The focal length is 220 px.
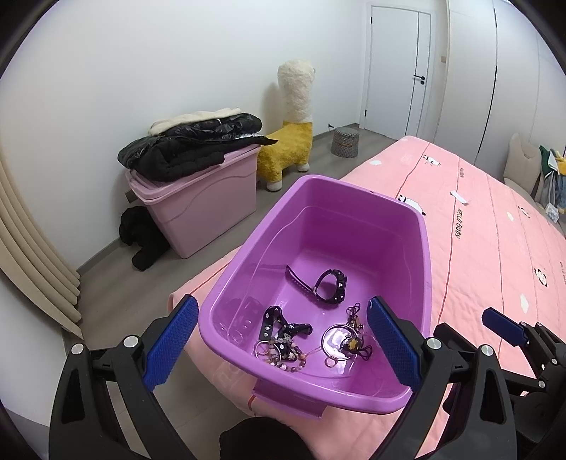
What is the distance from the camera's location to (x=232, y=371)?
12.59 inches

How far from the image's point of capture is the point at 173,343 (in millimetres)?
87

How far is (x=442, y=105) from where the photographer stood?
1419mm

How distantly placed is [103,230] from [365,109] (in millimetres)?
3307

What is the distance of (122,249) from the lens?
3.778ft

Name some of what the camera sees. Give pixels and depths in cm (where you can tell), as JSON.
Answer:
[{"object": "black wristwatch", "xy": [330, 285]}, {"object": "black studded strap", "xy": [270, 320], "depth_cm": 38.1}, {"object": "purple plastic tub", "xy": [422, 255], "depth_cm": 28.0}, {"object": "beaded bracelet", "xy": [283, 354]}, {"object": "pink storage bin", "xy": [198, 209], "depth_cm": 100.8}, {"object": "thin metal bangle", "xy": [336, 341]}]

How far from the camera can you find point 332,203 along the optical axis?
42.7 cm

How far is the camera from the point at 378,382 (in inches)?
8.85

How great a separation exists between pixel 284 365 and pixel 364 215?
321mm

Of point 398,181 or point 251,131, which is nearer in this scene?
point 398,181

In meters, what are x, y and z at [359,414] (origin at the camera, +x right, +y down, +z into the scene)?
(0.129, 0.304, 0.258)

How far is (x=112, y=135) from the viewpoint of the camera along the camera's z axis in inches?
32.33

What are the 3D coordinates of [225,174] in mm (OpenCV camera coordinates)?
(-288, -305, 1021)

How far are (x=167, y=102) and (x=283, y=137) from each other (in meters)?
0.857

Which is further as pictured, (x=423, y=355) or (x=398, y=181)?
(x=398, y=181)

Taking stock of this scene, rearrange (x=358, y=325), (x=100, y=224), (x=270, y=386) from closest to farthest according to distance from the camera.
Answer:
(x=270, y=386)
(x=358, y=325)
(x=100, y=224)

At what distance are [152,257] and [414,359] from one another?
1.292 metres

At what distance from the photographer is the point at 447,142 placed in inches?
63.03
